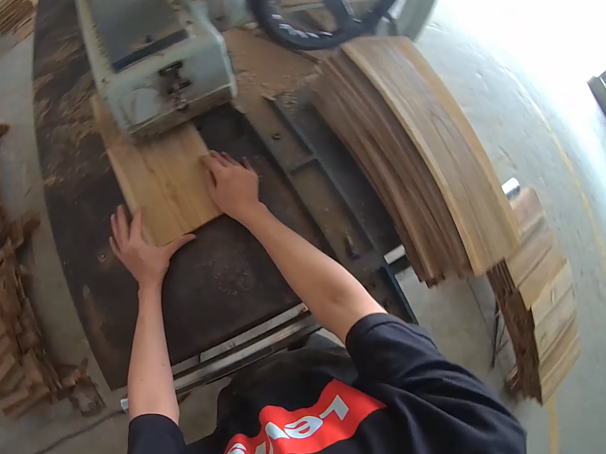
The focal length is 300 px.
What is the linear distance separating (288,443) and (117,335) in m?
0.473

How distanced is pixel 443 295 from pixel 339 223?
3.963ft

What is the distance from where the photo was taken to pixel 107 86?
0.414m

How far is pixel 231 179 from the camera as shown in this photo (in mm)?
546

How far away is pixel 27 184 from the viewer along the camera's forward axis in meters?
1.360

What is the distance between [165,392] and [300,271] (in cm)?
27.0

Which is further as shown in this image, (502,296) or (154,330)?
(502,296)

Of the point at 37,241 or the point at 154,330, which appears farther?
the point at 37,241

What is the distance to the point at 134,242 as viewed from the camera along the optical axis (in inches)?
20.16

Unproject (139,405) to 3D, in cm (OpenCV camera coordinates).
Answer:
(-21.0, 23.9, 30.6)

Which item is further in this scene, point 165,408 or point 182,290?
point 182,290

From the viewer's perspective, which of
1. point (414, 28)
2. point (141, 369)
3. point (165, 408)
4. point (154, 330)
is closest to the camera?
point (165, 408)

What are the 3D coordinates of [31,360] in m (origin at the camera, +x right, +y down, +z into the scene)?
(-1.287, 0.631, 0.900)

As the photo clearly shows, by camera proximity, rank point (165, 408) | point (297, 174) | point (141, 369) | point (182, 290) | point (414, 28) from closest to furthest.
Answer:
1. point (165, 408)
2. point (141, 369)
3. point (182, 290)
4. point (297, 174)
5. point (414, 28)

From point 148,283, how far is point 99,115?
484mm

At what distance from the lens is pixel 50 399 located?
86.3cm

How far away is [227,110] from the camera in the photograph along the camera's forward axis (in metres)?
0.650

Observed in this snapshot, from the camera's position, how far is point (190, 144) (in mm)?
618

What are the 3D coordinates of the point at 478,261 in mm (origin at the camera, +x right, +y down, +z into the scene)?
(311, 51, 461)

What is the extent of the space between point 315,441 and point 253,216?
376 millimetres

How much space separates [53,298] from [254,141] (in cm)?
170.5

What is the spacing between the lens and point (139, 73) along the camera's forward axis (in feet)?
1.404

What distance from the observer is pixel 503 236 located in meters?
0.480
